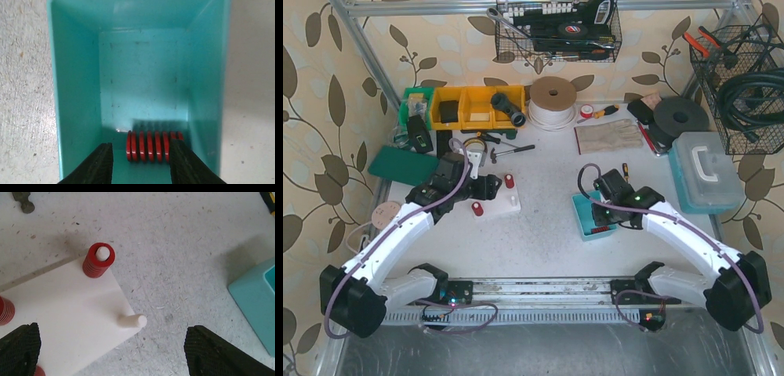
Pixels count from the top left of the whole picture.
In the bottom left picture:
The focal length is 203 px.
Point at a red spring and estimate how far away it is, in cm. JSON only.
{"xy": [98, 263], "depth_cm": 21.6}
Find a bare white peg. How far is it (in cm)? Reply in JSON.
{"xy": [133, 320], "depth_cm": 20.9}
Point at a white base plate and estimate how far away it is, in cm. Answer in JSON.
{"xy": [64, 310], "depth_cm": 24.1}
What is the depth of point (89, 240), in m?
0.292
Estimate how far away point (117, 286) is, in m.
0.268
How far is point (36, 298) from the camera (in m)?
0.237
